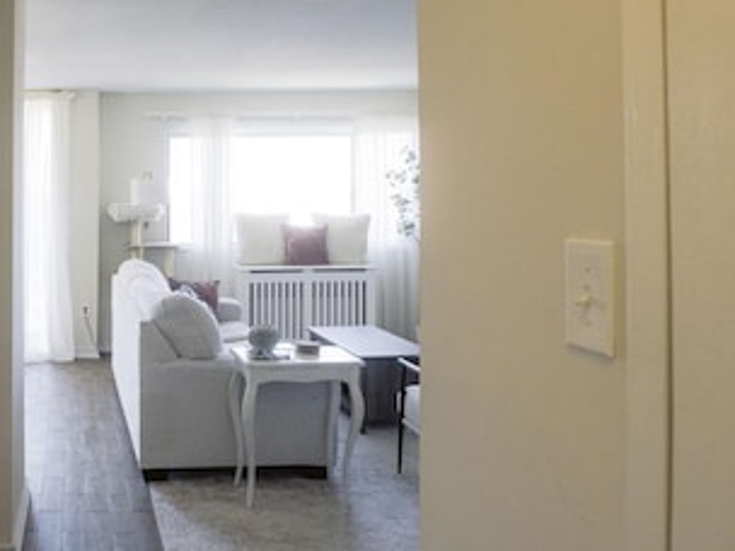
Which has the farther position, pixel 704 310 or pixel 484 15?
pixel 484 15

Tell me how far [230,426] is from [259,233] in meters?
3.90

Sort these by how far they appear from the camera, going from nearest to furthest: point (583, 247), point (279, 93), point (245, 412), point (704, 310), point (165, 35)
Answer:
point (704, 310) < point (583, 247) < point (245, 412) < point (165, 35) < point (279, 93)

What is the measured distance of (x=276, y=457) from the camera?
15.2 feet

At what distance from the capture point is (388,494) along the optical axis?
4.53 m

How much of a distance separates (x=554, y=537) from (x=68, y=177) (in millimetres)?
7734

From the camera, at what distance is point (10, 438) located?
341cm

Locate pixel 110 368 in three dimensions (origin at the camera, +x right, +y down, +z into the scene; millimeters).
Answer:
(-2189, 790, 7843)

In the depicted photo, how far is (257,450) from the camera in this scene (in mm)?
4620

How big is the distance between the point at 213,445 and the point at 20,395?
115 cm

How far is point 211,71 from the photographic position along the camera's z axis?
6935mm

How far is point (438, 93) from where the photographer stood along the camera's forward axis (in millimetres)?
1402

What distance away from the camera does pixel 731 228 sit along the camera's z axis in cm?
73

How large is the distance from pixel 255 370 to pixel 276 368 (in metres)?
0.10

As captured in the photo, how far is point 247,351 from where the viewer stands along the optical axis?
4.64 meters

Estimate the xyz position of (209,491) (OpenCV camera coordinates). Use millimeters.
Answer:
(-755, 1032, 4418)

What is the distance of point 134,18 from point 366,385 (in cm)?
257

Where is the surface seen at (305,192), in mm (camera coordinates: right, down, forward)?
(-583, -761, 8791)

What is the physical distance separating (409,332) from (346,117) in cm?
203

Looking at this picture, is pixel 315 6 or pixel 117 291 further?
pixel 117 291

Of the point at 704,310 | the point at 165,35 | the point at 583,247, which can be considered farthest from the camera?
the point at 165,35

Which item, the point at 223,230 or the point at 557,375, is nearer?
the point at 557,375

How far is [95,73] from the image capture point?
23.2 feet
